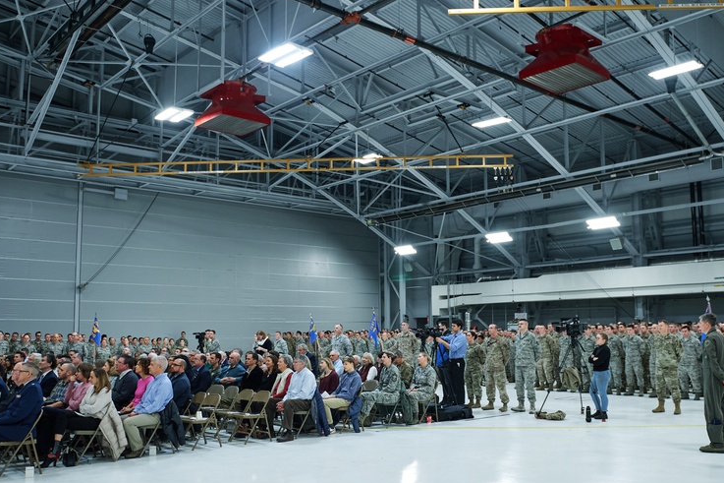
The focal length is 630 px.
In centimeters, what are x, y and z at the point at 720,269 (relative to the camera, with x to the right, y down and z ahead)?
(1036, 79, 1753)

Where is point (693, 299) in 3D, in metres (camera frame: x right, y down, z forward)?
(10.67, 1.86, 19.59)

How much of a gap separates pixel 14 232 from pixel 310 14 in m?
11.6

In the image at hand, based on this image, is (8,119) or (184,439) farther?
(8,119)

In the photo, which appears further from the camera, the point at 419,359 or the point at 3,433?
the point at 419,359

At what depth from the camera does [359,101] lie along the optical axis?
18.4 m

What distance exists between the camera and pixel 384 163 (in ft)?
69.0

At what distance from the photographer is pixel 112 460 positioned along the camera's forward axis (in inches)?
314

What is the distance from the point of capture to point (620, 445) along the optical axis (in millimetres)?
8188

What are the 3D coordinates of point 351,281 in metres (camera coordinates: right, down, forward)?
(-0.44, 1.73, 26.96)

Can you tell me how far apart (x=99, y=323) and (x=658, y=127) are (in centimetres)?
1869

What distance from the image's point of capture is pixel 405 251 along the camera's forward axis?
23.3 meters

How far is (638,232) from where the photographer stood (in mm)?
21222

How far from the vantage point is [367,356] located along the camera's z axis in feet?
36.5

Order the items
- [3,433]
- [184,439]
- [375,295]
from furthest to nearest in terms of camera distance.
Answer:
[375,295] → [184,439] → [3,433]

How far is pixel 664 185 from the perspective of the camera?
19364 millimetres

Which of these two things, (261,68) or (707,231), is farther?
(707,231)

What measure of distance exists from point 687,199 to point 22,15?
19.8 m

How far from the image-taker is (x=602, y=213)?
1956 centimetres

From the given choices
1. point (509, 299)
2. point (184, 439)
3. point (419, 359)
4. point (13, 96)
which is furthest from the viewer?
point (509, 299)

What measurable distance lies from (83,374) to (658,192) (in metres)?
19.2

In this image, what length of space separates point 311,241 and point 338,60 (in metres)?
9.66

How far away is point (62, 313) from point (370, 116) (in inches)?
441
